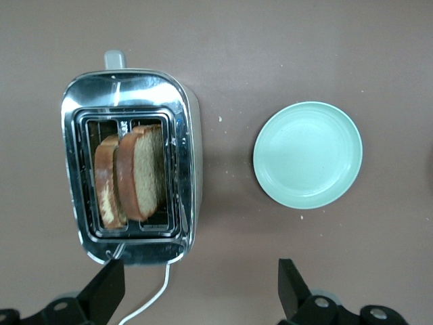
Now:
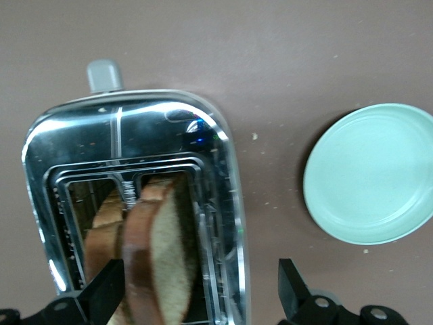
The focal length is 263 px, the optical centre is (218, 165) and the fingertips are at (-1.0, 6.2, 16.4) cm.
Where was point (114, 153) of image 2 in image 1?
[116, 103]
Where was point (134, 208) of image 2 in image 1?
[126, 134]
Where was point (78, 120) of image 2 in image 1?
[95, 81]
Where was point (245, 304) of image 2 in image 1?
[191, 213]
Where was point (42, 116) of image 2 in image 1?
[72, 81]
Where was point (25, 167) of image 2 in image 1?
[62, 108]
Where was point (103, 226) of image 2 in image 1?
[106, 145]
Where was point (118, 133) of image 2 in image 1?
[120, 91]
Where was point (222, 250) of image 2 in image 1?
[178, 173]
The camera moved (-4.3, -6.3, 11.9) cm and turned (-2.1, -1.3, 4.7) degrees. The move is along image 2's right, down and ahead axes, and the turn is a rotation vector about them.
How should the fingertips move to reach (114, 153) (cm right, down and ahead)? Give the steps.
Same point in image 1: (116, 103)
Lens distortion: small
Corrected for the turn = (116, 103) rotated by (2.1, 1.3, -4.7) degrees = (117, 102)
Parallax in y = 102 - 153 = -51 px
Pixels from centre = 102 - 165 = -63 px
Depth = (focal length * move down - pixels from centre * move ahead) / parallax = (263 * (-6.3) - (-63) * 11.9) / (-51) = (-1656.9 - (-749.7)) / (-51) = -907.2 / (-51) = 17.8 cm
Right of the camera = (x - centre x) * depth / focal length = (114 - 218) * 17.8 / 263 = -7.0 cm
Down from the camera = (y - centre y) * depth / focal length = (153 - 165) * 17.8 / 263 = -0.8 cm
Offset = (right, down, depth) - fingertips = (-7.0, -0.8, 17.8) - (-1.0, 6.2, 16.4) = (-6.0, -7.0, 1.4) cm
Between the fingers? no
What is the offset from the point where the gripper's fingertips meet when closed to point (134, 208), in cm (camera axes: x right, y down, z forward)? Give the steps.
Same point in image 1: (126, 134)
Lens distortion: small
Corrected for the turn = (126, 134) rotated by (2.1, 1.3, -4.7) degrees = (130, 132)
Parallax in y = 132 - 208 = -76 px
Pixels from centre = 132 - 165 = -33 px
Depth = (focal length * move down - pixels from centre * move ahead) / parallax = (263 * (-6.3) - (-33) * 11.9) / (-76) = (-1656.9 - (-392.7)) / (-76) = -1264.2 / (-76) = 16.6 cm
Right of the camera = (x - centre x) * depth / focal length = (134 - 218) * 16.6 / 263 = -5.3 cm
Down from the camera = (y - centre y) * depth / focal length = (208 - 165) * 16.6 / 263 = 2.7 cm
Offset = (right, down, depth) - fingertips = (-5.3, 2.7, 16.6) - (-1.0, 6.2, 16.4) = (-4.3, -3.5, 0.2) cm
Between the fingers? no
